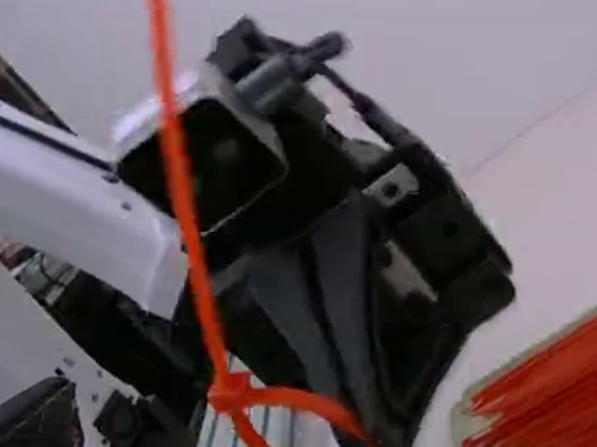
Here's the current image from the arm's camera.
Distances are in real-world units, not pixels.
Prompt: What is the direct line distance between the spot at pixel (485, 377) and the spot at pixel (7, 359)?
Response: 36.0 cm

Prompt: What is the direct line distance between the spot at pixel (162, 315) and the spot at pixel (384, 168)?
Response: 16.8 cm

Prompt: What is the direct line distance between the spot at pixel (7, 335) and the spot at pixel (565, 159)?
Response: 59.3 cm

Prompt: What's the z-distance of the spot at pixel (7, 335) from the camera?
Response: 43.2 cm

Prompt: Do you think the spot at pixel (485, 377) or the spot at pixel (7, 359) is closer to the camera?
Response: the spot at pixel (7, 359)

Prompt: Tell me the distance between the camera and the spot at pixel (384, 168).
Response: 23.0 cm

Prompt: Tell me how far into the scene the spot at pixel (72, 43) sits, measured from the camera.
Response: 84.8 cm

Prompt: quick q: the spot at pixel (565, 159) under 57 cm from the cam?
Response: no

